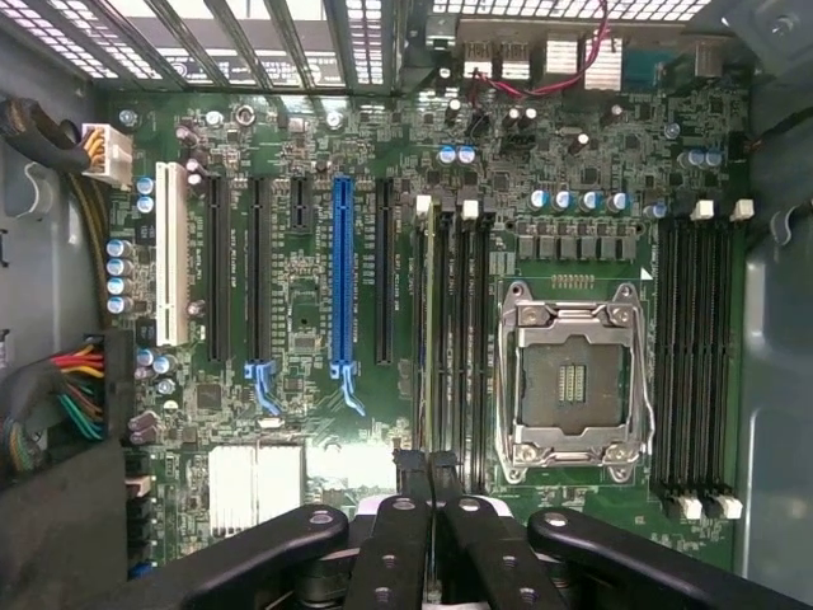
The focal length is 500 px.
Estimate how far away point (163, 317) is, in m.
0.233
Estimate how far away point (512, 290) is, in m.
0.251
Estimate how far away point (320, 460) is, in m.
0.252
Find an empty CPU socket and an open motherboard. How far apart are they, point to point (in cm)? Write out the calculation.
Empty CPU socket: at (572, 383), depth ≈ 25.2 cm
Open motherboard: at (305, 333), depth ≈ 24.9 cm
Offset across the image ≈ 13.6 cm
Depth offset = 25.2 - 24.9 = 0.3 cm
Straight-line distance = √(offset across the image² + depth offset²) = √(13.6² + 0.3²) = 13.6 cm
